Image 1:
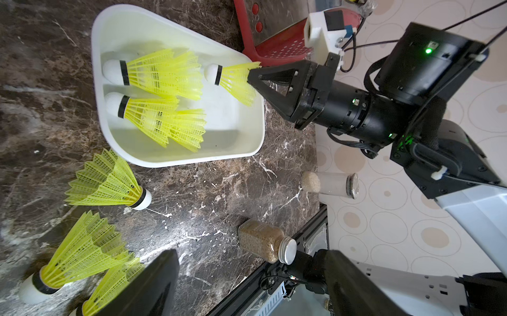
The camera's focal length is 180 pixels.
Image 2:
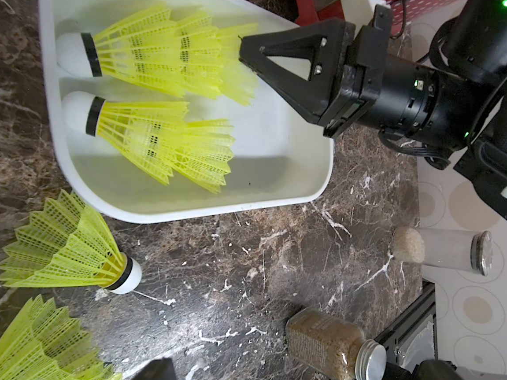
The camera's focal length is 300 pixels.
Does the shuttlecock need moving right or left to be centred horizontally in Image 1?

right

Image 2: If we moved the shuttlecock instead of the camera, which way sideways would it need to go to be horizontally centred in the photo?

right

